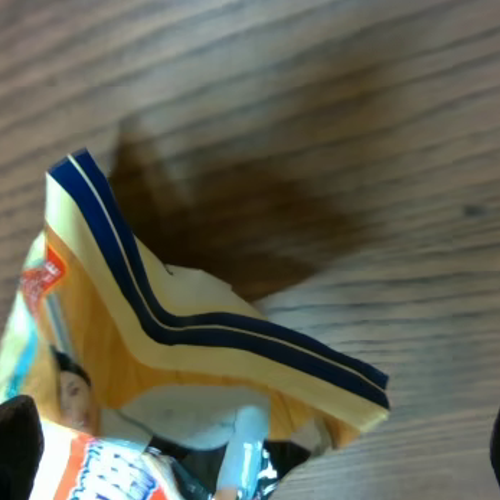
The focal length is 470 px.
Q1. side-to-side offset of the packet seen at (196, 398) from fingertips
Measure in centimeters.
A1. 1.8cm left

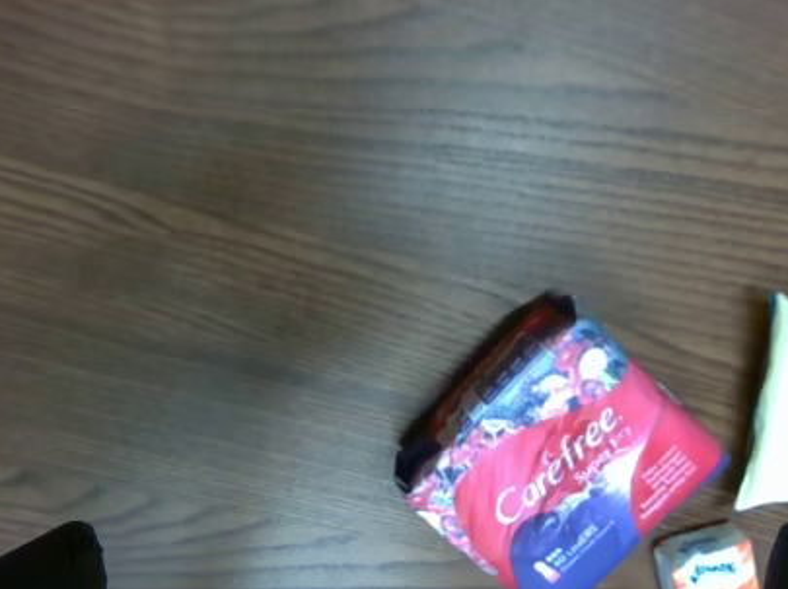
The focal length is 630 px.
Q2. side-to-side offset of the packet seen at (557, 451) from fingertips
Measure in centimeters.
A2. 6.4cm right

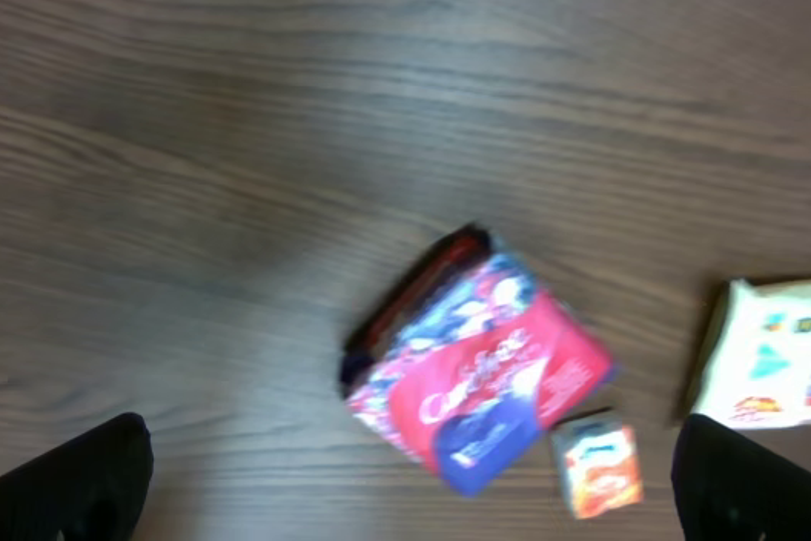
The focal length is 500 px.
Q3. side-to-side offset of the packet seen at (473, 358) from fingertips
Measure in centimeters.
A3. 3.9cm right

